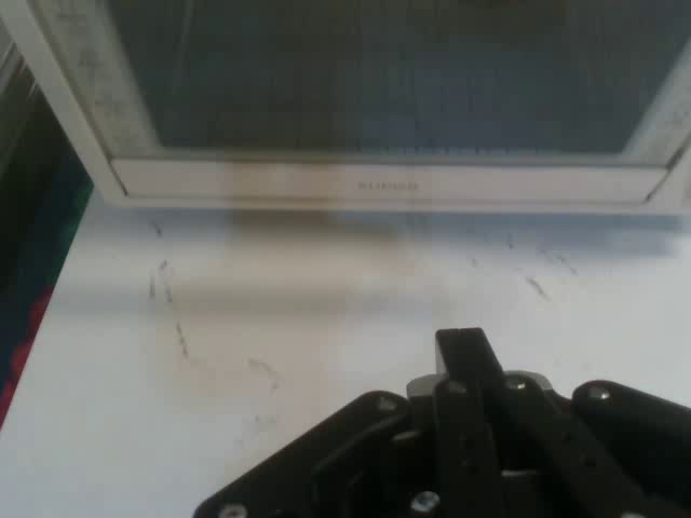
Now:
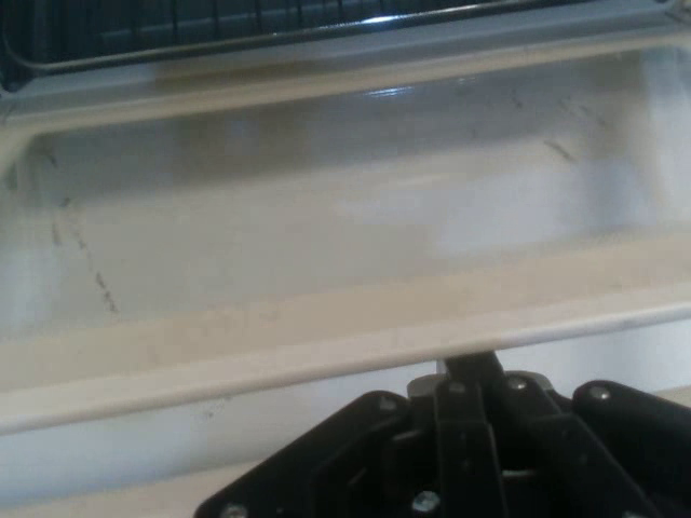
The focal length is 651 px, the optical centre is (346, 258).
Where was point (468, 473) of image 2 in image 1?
on the gripper
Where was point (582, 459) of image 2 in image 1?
on the gripper
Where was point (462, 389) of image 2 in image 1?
on the gripper
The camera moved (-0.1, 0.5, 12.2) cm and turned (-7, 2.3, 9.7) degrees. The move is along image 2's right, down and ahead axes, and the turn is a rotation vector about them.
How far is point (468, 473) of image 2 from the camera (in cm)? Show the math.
Same point in image 1: it moves with the camera, so can't triangulate
Estimated depth ≈ 10.2 cm
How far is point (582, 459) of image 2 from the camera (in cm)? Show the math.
Same point in image 1: it moves with the camera, so can't triangulate
Estimated depth ≈ 10.5 cm
